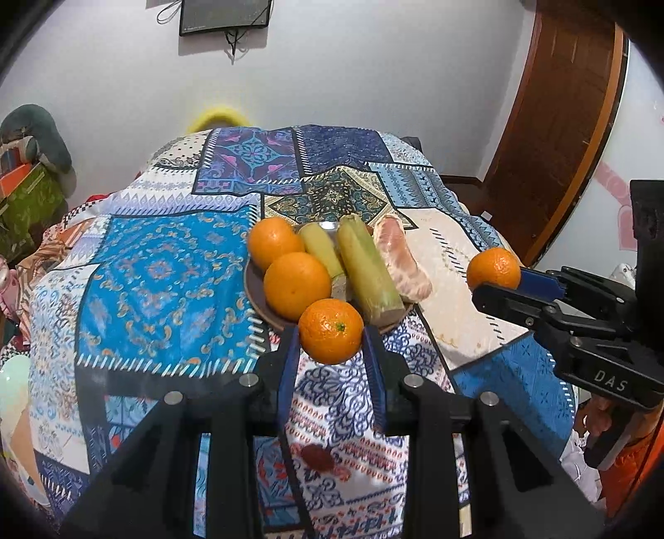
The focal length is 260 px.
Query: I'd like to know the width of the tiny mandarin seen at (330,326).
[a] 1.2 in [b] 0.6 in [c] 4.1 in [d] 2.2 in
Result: [a]
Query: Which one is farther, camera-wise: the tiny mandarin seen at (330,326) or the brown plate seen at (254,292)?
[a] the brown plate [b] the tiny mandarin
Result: [a]
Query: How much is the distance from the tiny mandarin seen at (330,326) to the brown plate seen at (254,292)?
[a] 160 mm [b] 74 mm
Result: [a]
